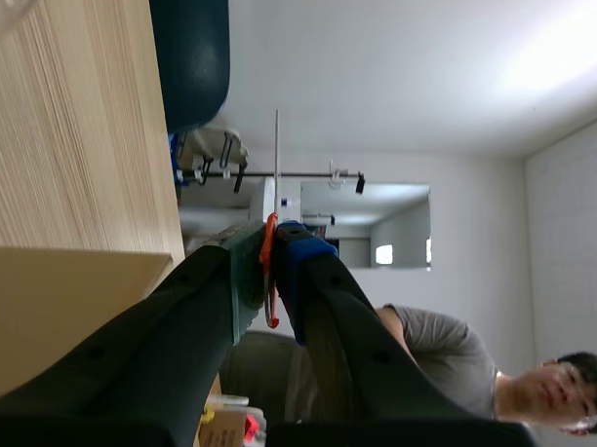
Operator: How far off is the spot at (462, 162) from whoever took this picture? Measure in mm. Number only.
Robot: 2507
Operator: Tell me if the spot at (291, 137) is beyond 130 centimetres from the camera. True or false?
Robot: True
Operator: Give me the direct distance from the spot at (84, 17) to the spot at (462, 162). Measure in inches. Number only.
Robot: 100.5
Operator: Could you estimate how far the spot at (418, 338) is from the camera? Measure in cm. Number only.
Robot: 81.2
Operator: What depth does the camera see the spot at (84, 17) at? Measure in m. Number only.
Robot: 0.303
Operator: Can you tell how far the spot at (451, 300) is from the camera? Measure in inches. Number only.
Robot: 95.9
